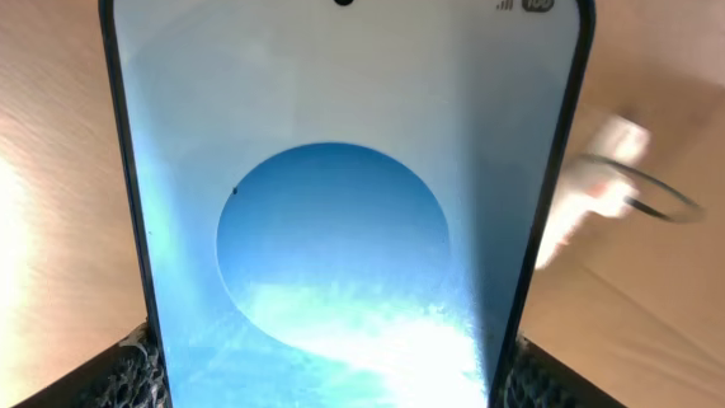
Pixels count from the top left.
Q: What is the fingertip distance to the phone near (344, 109)? Round it. Tell me briefly.
A: The gap between the jaw tips and the phone near (344, 109) is about 2 in.
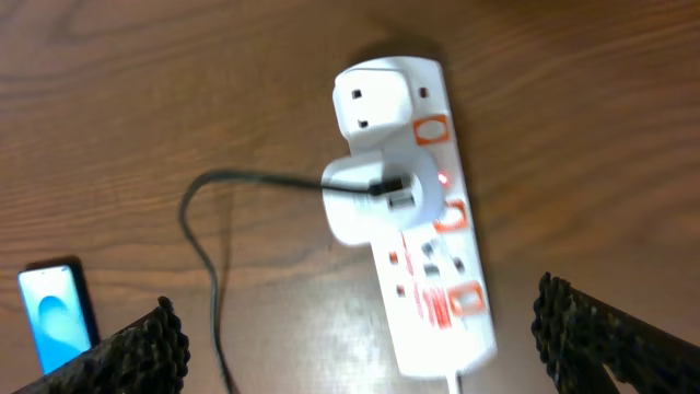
Q: What is the fingertip distance to the white adapter near (413, 222)? Round it. Tell me briefly.
A: The gap between the jaw tips and the white adapter near (413, 222) is about 4 in.
